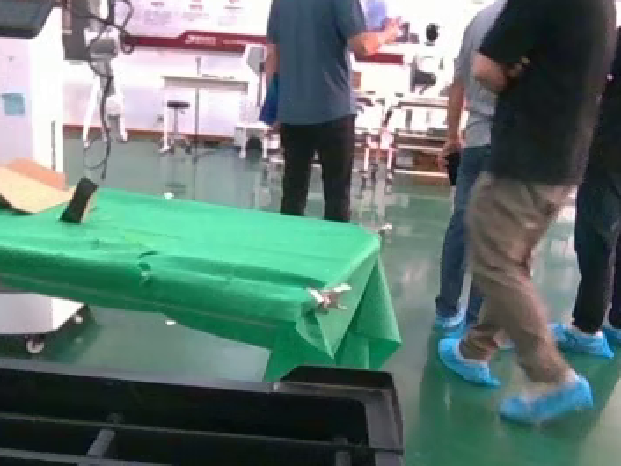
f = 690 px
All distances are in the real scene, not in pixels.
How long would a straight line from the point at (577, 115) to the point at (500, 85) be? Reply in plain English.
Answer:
About 0.23 meters, straight-line.
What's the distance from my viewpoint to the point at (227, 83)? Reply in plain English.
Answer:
It's about 7.08 meters away.
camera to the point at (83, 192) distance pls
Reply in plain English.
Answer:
Maybe 1.41 meters.
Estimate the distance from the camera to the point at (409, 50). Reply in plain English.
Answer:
Approximately 7.21 meters.
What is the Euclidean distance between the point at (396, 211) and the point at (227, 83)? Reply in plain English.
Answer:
Roughly 2.67 meters.
